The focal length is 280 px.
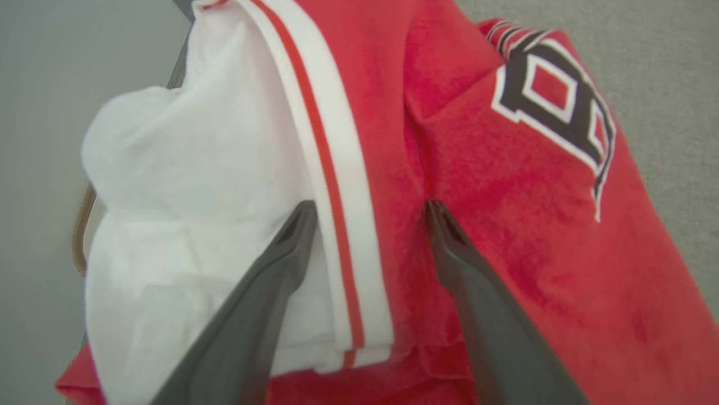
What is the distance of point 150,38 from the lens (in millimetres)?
439

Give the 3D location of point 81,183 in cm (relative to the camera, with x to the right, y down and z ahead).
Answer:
(-40.6, -1.7, 38.4)

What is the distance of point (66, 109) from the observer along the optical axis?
0.34m

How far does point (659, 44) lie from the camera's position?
6.26 inches

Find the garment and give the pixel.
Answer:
(505, 237)

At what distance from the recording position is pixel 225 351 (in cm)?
5.6

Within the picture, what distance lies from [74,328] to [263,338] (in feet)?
1.91

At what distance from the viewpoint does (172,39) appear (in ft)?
1.57

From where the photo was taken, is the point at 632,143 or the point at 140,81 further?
the point at 140,81

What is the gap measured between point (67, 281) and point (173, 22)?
46.1cm

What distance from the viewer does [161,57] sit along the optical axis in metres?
0.47

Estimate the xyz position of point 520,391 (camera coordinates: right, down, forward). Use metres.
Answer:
(0.031, 0.037, 0.051)

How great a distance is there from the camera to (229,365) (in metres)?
0.06

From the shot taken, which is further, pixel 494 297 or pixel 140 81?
pixel 140 81

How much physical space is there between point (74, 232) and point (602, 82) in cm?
61.3

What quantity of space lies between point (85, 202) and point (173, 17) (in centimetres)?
34.6

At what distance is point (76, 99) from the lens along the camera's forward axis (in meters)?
0.35
